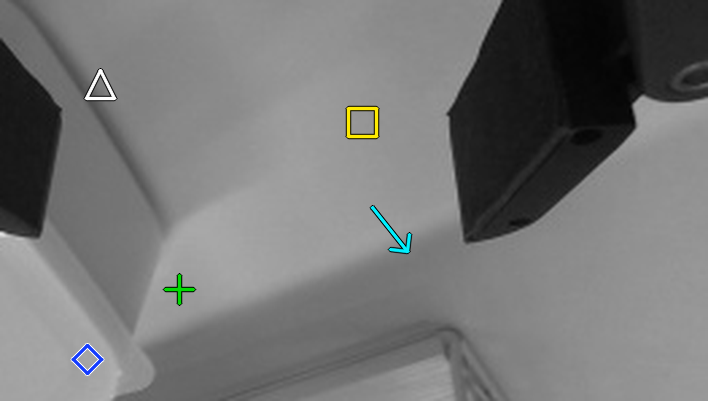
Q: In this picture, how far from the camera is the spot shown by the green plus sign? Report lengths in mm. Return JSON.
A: {"value_mm": 228}
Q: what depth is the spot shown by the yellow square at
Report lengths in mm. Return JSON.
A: {"value_mm": 186}
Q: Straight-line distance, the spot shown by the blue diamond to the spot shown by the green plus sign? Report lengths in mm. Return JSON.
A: {"value_mm": 73}
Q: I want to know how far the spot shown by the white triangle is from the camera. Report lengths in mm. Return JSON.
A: {"value_mm": 177}
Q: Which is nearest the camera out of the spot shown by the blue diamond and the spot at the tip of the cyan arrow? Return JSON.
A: {"value": "spot shown by the blue diamond"}
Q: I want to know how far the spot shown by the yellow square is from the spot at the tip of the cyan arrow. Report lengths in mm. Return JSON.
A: {"value_mm": 56}
